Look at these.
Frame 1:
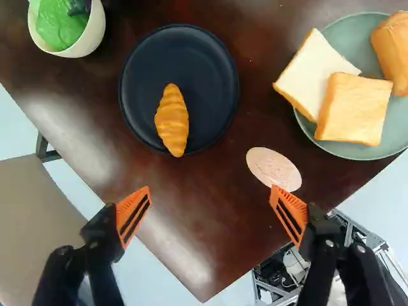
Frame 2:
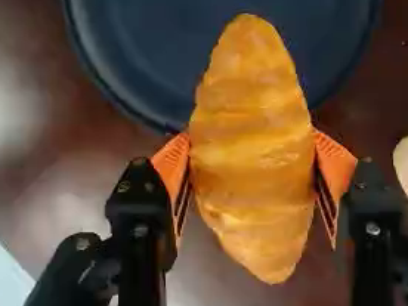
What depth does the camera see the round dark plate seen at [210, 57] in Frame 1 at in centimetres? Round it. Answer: The distance between the lens and the round dark plate seen at [210, 57] in Frame 1 is 31 cm.
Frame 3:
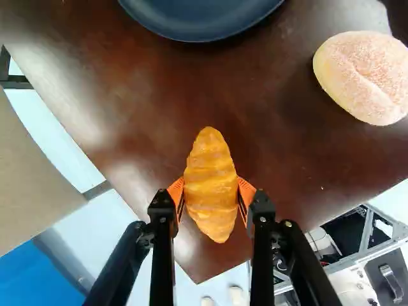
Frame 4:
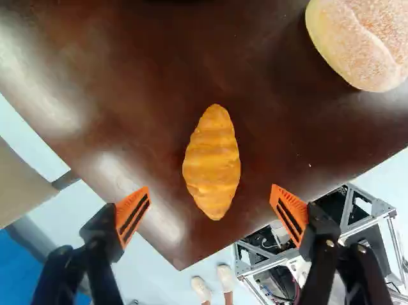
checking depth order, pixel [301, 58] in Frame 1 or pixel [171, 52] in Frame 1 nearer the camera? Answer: Weighing pixel [301, 58] in Frame 1 against pixel [171, 52] in Frame 1 for camera distance, the nearer is pixel [301, 58] in Frame 1.
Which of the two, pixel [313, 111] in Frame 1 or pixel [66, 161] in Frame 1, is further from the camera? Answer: Of the two, pixel [313, 111] in Frame 1 and pixel [66, 161] in Frame 1, the farther is pixel [66, 161] in Frame 1.
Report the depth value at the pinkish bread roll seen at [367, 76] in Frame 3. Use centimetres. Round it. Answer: The estimated depth of the pinkish bread roll seen at [367, 76] in Frame 3 from the camera is 13 cm.
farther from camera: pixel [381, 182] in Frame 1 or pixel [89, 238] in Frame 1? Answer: Of pixel [381, 182] in Frame 1 and pixel [89, 238] in Frame 1, the camera is farther from pixel [381, 182] in Frame 1.
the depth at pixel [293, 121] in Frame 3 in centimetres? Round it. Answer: Pixel [293, 121] in Frame 3 appears at a camera distance of 20 cm.
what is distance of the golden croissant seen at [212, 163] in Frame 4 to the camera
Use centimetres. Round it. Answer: From the lens, the golden croissant seen at [212, 163] in Frame 4 is about 16 cm away.
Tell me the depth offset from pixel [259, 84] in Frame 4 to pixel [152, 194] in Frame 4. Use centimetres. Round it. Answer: Compared with pixel [259, 84] in Frame 4, pixel [152, 194] in Frame 4 is farther from the lens by 5 cm.
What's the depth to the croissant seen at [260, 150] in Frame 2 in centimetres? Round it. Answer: The picture puts the croissant seen at [260, 150] in Frame 2 at a depth of 15 cm.
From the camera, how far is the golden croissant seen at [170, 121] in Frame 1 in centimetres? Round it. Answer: From the lens, the golden croissant seen at [170, 121] in Frame 1 is about 29 cm away.
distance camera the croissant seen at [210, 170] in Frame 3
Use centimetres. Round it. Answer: The camera is separated from the croissant seen at [210, 170] in Frame 3 by 15 cm.
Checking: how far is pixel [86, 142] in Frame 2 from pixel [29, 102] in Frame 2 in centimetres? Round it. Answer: As the crow flies, pixel [86, 142] in Frame 2 to pixel [29, 102] in Frame 2 is 7 cm.
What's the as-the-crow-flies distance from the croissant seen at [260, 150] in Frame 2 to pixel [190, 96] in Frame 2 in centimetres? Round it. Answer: The segment joining the croissant seen at [260, 150] in Frame 2 and pixel [190, 96] in Frame 2 has a length of 16 cm.
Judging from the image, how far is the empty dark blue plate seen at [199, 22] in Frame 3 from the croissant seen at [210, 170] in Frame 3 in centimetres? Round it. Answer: The empty dark blue plate seen at [199, 22] in Frame 3 and the croissant seen at [210, 170] in Frame 3 sit about 18 cm from each other.
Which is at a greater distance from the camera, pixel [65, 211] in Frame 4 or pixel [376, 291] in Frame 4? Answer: Measured from the camera, the farther of pixel [65, 211] in Frame 4 and pixel [376, 291] in Frame 4 is pixel [65, 211] in Frame 4.
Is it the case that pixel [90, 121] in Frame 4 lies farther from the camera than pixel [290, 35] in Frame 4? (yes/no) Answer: Yes.
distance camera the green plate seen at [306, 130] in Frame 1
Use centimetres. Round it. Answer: The green plate seen at [306, 130] in Frame 1 sits 29 cm from the camera.
